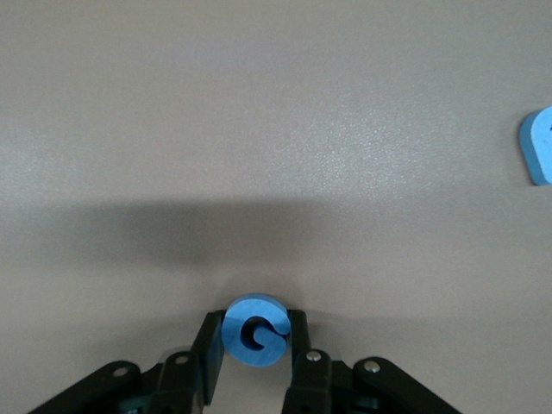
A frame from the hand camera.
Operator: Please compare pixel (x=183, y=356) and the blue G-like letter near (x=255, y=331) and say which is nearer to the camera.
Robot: pixel (x=183, y=356)
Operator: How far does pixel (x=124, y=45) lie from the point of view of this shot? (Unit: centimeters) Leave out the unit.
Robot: 14.9
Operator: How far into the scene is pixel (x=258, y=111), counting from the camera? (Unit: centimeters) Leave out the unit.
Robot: 15.0
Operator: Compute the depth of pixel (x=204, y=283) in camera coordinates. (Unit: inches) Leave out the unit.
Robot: 6.0
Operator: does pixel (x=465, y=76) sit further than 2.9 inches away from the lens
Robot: Yes.
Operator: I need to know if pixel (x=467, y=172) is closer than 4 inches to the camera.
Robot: No.
